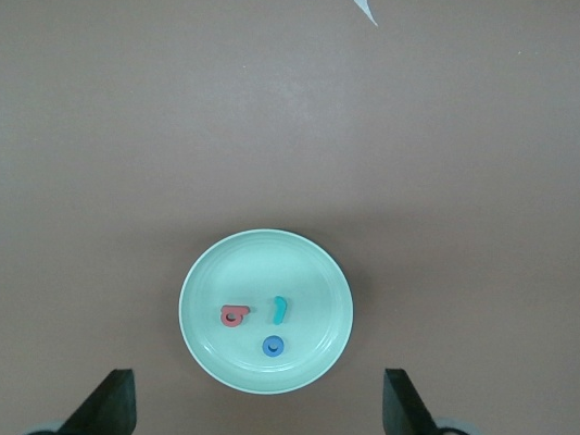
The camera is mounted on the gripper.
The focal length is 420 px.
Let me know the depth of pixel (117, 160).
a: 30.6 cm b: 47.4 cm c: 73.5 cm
b
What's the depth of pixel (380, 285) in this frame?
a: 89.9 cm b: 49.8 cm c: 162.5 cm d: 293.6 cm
b
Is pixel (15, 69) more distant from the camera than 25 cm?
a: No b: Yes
b
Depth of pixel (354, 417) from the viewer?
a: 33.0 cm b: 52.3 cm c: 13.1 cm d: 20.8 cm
b
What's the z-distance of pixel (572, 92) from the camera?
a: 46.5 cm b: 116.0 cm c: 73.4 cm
a
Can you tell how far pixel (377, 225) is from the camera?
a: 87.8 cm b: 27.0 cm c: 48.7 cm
c
